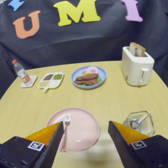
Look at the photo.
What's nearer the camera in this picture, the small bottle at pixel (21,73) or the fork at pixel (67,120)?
The fork
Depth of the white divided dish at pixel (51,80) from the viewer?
52.8 cm
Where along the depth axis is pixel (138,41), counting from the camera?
59.5 cm
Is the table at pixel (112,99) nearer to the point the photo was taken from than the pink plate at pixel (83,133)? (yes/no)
No
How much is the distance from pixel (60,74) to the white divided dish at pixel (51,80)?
7.8 cm
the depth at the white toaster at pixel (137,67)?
34.0 cm
